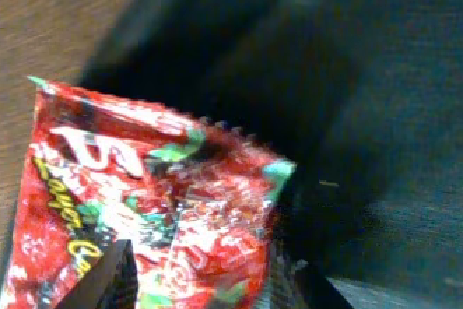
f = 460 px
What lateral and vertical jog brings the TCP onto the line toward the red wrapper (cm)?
left: 1.3 cm, then up: 1.5 cm
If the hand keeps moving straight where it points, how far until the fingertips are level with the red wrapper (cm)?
approximately 0.9 cm
